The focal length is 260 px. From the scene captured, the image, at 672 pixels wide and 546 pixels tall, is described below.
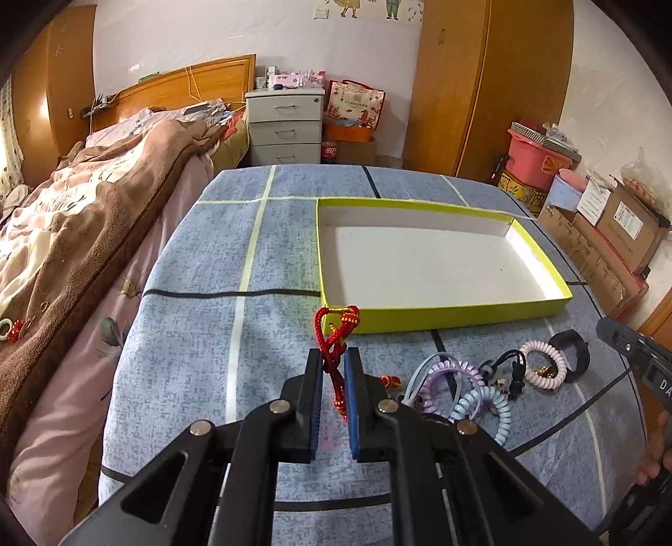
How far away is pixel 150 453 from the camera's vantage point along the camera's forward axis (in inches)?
4.37

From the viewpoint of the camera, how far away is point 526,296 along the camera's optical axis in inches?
9.08

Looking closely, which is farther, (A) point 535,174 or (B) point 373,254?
(A) point 535,174

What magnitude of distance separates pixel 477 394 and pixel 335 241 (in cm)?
19.4

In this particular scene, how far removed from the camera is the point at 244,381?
158 mm

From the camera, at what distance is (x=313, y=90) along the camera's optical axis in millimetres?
1015

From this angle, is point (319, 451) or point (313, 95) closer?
point (319, 451)

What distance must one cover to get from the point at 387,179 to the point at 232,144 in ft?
3.058

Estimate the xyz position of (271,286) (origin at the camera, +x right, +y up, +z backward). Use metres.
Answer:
(-0.051, 0.003, -0.216)

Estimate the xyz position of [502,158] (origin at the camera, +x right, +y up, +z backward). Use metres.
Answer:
(0.772, 0.593, -0.875)

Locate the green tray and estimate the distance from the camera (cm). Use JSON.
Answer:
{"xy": [445, 319], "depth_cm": 18.5}

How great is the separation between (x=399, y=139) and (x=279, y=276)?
1.816 metres

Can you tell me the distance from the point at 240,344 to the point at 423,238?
0.732 ft

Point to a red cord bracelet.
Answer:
(336, 336)

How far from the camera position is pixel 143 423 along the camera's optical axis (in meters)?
0.124

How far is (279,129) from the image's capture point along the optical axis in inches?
43.96

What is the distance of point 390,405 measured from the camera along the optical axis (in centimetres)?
7.3

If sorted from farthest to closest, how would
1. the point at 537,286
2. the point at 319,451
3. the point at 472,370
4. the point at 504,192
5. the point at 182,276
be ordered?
the point at 504,192
the point at 537,286
the point at 182,276
the point at 472,370
the point at 319,451

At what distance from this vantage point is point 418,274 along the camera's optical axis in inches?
9.45
